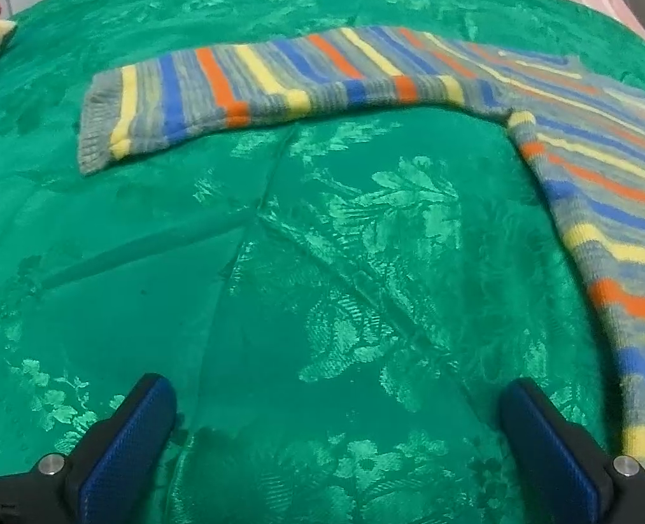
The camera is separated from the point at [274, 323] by 9.7 cm.
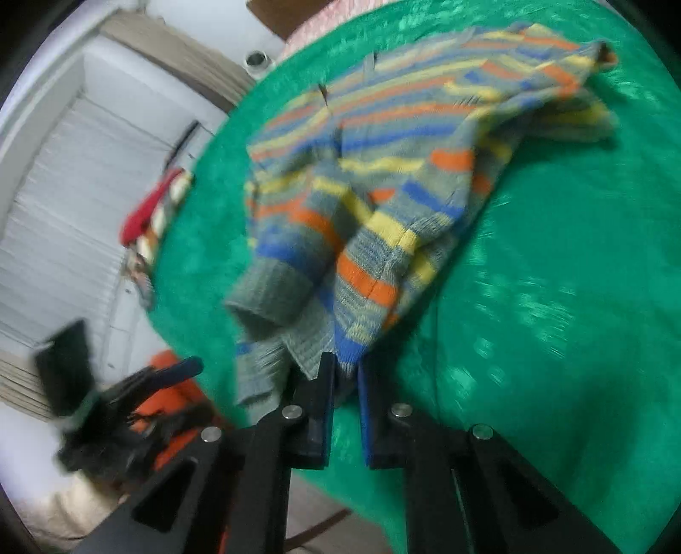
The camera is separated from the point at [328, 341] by 12.8 cm.
